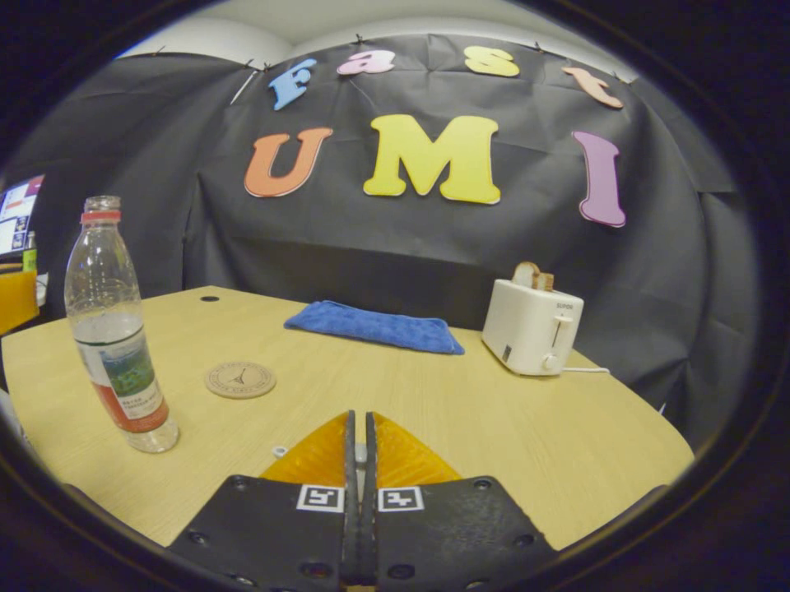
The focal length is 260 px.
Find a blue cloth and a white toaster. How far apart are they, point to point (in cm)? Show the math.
Blue cloth: pixel (327, 317), depth ≈ 56.2 cm
White toaster: pixel (532, 315), depth ≈ 36.9 cm
Gap in the image plane ≈ 35.8 cm
Depth gap = 56.2 - 36.9 = 19.3 cm
Straight-line distance = sqrt(gap in the image plane^2 + depth gap^2) = sqrt(35.8^2 + 19.3^2) = 40.7 cm
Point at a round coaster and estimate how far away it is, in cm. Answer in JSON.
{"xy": [239, 379], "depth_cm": 29.1}
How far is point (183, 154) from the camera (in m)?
0.678
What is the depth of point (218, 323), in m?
0.486
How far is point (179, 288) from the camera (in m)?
0.825
